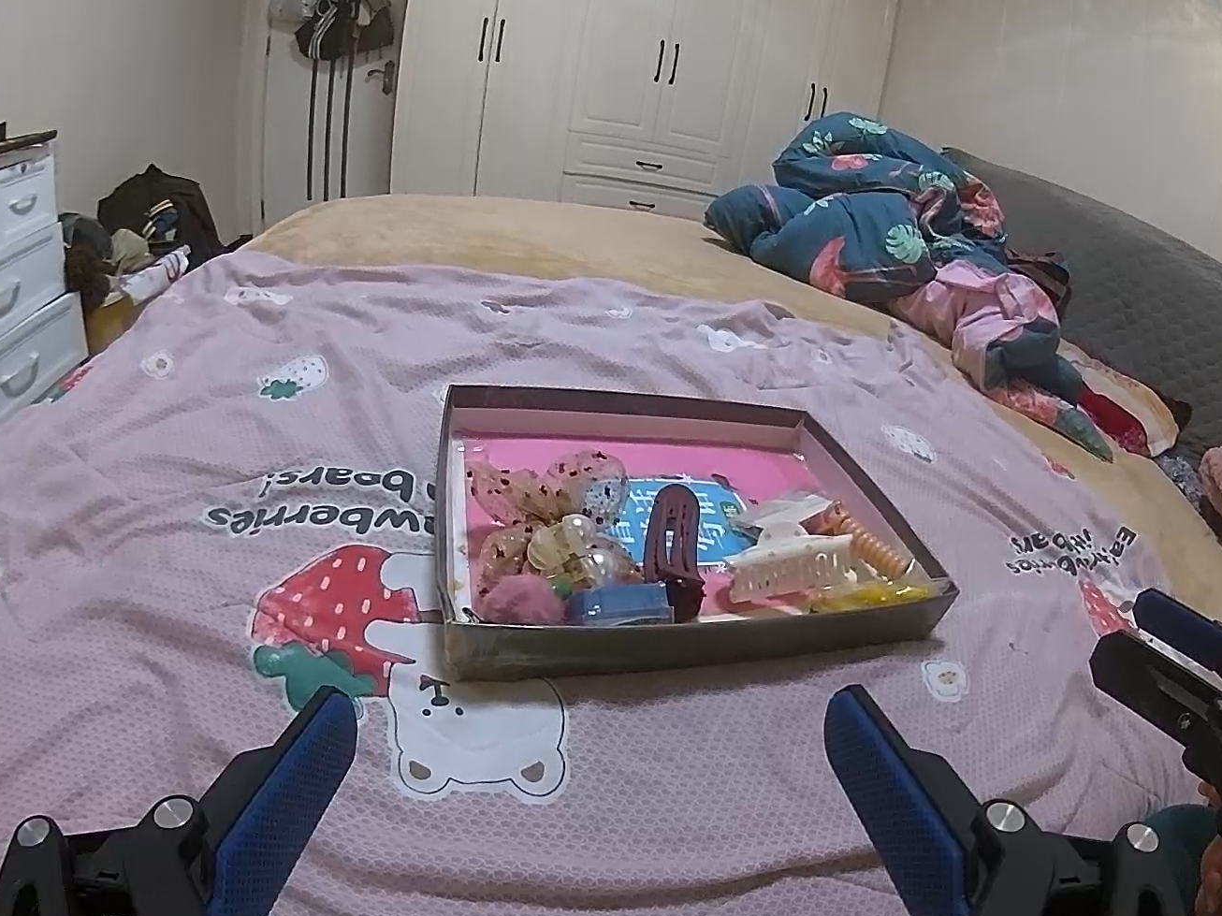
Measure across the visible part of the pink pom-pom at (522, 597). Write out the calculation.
True size ≈ 3.8 cm
Opposite edges: (477, 597), (559, 597)
Size in the image = 559 - 477 = 82 px
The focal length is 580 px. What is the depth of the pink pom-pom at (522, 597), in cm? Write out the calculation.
Distance = focal length * true size / size in the image = 580 * 3.8 / 82 = 26.9 cm
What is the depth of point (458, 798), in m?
0.207
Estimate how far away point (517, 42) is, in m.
1.825
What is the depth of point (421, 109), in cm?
197.3
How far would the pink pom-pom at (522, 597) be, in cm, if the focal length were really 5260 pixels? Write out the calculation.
Distance = focal length * true size / size in the image = 5260 * 3.8 / 82 = 243.8 cm
